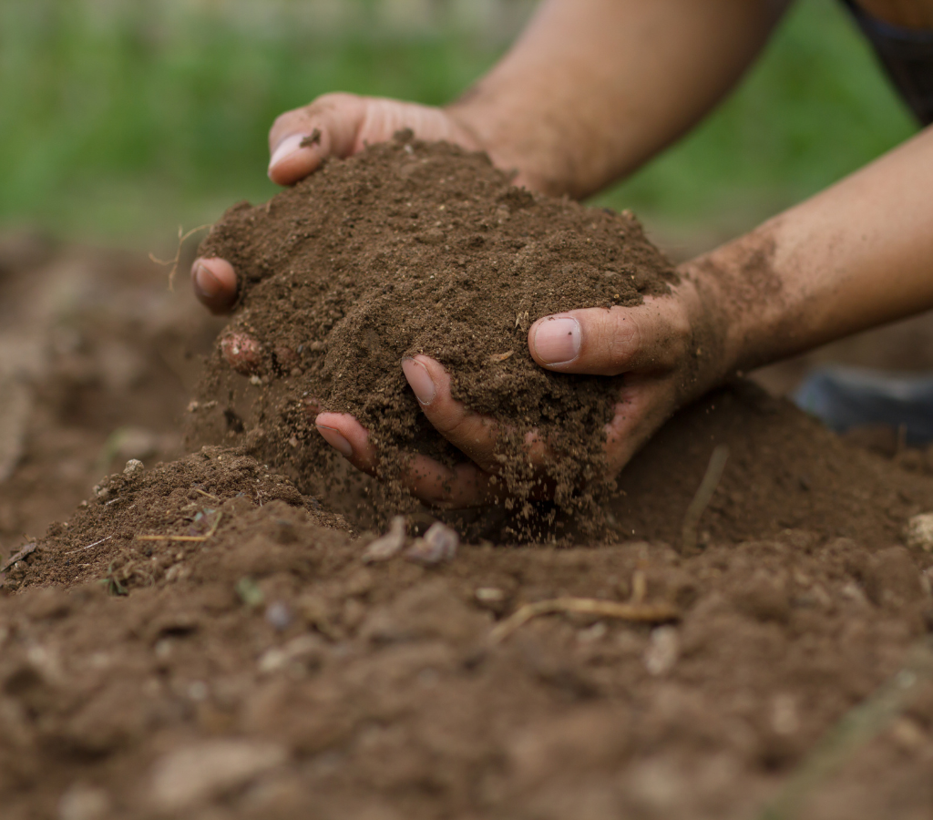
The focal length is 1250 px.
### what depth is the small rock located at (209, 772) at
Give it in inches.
14.8 in

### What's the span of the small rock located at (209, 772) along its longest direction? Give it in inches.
1.7 in

